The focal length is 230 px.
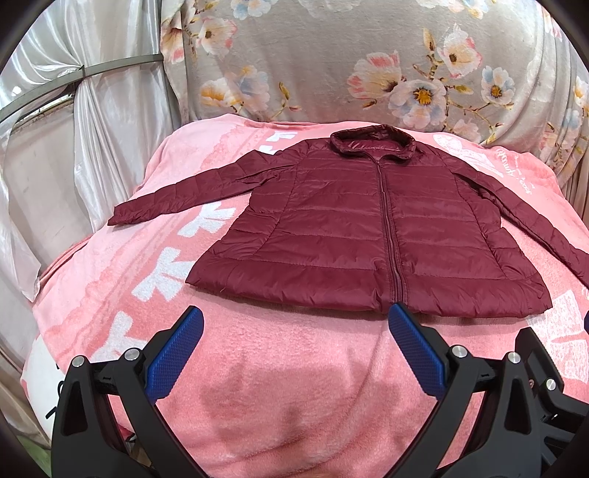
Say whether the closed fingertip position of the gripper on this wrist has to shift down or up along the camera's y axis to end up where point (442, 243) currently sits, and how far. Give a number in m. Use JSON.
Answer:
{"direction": "up", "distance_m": 0.028}

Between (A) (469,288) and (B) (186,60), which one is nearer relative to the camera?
(A) (469,288)

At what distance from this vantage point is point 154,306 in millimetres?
272

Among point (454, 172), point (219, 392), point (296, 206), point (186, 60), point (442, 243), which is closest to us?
point (219, 392)

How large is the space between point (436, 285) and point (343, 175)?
32.9 centimetres

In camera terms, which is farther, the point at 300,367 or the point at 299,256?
the point at 299,256

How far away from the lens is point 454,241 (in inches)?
10.82

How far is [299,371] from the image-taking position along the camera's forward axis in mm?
199

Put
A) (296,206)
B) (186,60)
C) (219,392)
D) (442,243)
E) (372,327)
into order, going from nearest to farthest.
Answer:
1. (219,392)
2. (372,327)
3. (442,243)
4. (296,206)
5. (186,60)

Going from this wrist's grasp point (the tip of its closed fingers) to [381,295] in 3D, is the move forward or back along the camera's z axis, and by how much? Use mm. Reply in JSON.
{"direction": "forward", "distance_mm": 77}

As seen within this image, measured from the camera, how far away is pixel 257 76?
624 mm

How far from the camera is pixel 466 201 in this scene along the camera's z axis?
0.35 meters

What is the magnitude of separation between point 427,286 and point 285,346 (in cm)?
16.4

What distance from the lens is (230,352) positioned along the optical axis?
22.0 cm

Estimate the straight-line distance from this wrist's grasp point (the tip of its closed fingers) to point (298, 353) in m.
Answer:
0.12

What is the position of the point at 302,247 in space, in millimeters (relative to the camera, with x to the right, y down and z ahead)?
(11, 11, 299)

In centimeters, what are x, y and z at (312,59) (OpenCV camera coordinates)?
(5.7, -56.0, 53.9)

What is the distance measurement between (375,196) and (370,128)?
0.996 ft

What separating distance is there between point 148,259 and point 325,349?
33.3cm

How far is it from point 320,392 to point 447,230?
289mm

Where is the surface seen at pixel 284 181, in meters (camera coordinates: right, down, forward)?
(-0.021, -0.123, 0.476)

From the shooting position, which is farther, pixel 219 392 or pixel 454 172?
pixel 454 172

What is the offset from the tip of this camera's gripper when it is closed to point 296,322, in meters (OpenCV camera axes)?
(0.003, 0.058, 0.112)

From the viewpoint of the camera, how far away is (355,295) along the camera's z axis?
0.702 feet

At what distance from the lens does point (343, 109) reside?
0.68m

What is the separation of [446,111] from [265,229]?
75.5 centimetres

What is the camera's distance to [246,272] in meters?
0.27
